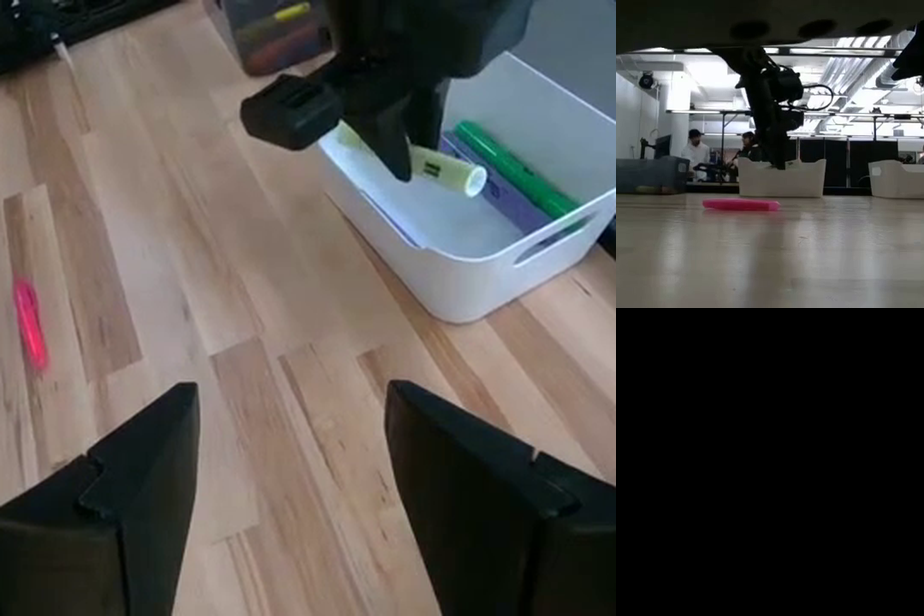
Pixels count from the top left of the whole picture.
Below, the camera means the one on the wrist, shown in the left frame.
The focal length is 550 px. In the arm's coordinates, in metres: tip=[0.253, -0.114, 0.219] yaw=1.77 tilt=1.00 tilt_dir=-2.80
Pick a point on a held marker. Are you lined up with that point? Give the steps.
Held marker: at (450, 171)
Spot straight below the gripper: (361, 591)
Offset right in the image ≈ 0.084 m
Offset up in the image ≈ 0.212 m
Image right, in the arm's axes = (cos(yaw), sin(yaw)) = (cos(1.77), sin(1.77)) = (-0.198, 0.980)
Image up, in the arm's axes = (-sin(yaw), cos(yaw)) = (-0.980, -0.198)
Move = offset right · image right + offset up · image up = 0.084 · (-0.198, 0.980) + 0.212 · (-0.980, -0.198) = (-0.224, 0.040) m
New position = tip + move = (0.253, -0.114) + (-0.224, 0.040) = (0.029, -0.074) m
Distance to move = √((-0.224)² + 0.040²) = 0.228 m
Lined up (within 0.02 m)? 0.228 ≥ 0.02, so no
